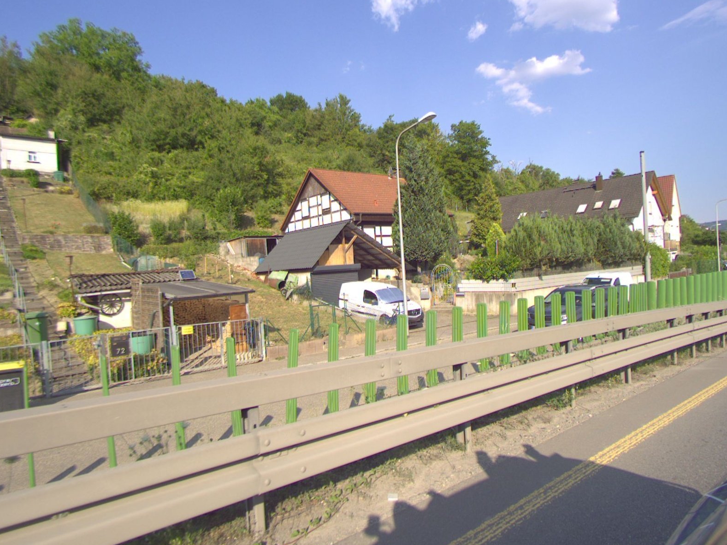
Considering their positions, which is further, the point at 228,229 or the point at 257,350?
the point at 228,229

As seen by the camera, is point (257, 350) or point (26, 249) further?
point (26, 249)

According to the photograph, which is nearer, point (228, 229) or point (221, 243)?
point (221, 243)

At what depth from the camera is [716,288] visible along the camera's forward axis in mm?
16667

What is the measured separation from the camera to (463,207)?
2957 inches

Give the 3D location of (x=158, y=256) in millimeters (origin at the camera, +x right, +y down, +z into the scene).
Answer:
(-11128, -820, 24568)

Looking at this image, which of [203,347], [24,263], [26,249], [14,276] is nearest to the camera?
[203,347]

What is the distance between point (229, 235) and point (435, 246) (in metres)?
16.1

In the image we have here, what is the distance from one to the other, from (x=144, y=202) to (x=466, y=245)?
92.1 feet

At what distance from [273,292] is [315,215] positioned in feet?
44.4

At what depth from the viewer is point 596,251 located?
28.7 meters

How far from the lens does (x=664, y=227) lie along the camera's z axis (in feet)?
163

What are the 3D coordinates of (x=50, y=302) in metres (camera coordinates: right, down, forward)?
(-11.81, 1.11, 16.99)

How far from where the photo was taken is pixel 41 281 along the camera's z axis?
1962 centimetres

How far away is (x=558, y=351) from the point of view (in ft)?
29.9

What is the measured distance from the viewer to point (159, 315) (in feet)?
41.6

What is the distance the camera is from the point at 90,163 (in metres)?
39.6

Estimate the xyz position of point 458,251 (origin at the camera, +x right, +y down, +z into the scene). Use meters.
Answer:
(8.03, -1.74, 38.93)

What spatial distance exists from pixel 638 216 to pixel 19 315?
4726cm

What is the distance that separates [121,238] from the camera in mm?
27875

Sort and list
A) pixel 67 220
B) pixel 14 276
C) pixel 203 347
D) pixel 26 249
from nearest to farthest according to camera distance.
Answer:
pixel 203 347 < pixel 14 276 < pixel 26 249 < pixel 67 220

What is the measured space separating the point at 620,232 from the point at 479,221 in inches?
515

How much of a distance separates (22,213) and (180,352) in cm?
2459
